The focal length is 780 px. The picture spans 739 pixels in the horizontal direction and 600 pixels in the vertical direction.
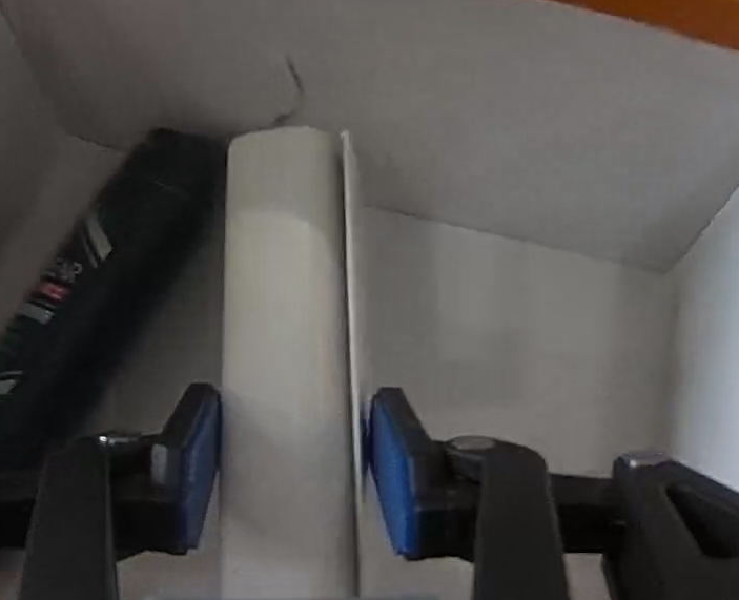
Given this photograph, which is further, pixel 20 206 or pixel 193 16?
pixel 20 206

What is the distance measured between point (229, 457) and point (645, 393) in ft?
0.42

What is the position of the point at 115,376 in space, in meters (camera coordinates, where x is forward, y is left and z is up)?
(0.193, 0.064, -0.020)

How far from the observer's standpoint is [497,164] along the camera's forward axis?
0.607 ft

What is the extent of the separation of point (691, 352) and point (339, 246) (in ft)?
0.36

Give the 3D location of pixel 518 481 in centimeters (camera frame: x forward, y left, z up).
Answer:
(8.8, -1.7, -2.1)

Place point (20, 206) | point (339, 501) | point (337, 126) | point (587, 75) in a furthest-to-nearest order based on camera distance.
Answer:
1. point (20, 206)
2. point (337, 126)
3. point (587, 75)
4. point (339, 501)

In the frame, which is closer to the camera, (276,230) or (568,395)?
(276,230)

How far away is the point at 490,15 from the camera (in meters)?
0.14

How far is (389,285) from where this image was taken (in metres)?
0.21

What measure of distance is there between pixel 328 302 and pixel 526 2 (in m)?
0.07

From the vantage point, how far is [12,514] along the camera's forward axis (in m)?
0.08

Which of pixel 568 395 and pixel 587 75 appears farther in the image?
pixel 568 395

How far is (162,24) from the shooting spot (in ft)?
0.52

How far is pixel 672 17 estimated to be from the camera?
0.426 feet

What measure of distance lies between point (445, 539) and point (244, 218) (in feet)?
0.24

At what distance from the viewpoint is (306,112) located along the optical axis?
17.7 centimetres

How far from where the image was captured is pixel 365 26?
0.488 feet

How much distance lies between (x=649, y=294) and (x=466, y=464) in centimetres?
13.7

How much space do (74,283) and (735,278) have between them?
158 mm

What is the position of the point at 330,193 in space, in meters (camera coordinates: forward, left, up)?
(0.145, 0.007, 0.020)

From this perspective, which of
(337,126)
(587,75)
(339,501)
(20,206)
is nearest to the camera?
(339,501)

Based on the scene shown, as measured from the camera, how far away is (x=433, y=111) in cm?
16.9
